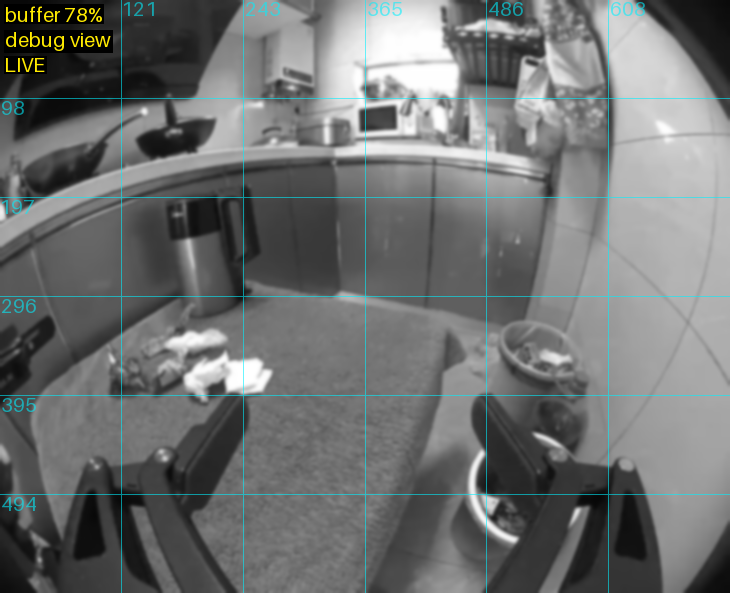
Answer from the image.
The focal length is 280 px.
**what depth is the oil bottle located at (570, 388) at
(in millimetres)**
480 mm

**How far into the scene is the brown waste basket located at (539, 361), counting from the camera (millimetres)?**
694 mm

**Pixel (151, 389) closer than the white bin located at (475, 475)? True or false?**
true

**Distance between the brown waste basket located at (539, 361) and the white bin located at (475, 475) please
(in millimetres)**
457 mm

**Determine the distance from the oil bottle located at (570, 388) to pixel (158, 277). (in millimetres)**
1009 mm

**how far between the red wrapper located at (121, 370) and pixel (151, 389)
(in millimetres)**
55 mm

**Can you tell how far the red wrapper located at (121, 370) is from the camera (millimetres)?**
289 mm

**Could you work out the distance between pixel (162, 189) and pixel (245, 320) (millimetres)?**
413 mm

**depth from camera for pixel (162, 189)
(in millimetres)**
505 mm

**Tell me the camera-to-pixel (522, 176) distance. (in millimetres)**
811 mm

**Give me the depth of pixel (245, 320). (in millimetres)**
489 mm

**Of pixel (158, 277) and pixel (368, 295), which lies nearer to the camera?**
pixel (158, 277)

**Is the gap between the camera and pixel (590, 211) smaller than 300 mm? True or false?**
false

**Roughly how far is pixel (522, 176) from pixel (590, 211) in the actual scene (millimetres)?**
299 mm

